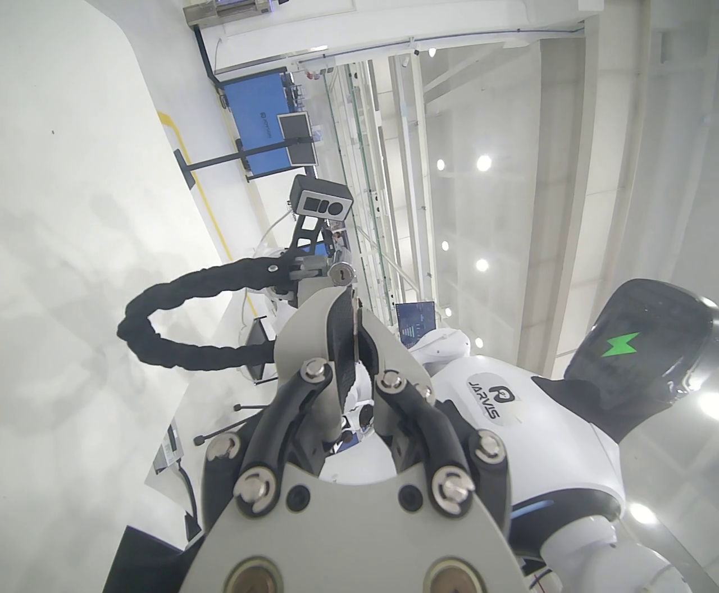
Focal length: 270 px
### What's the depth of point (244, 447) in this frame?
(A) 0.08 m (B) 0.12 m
(A) 0.08 m

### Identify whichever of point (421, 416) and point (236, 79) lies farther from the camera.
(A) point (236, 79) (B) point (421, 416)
(A) point (236, 79)

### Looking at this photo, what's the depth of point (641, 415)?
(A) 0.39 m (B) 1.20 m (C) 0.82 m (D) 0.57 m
(A) 0.39 m

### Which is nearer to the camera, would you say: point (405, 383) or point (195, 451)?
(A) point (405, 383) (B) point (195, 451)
(A) point (405, 383)

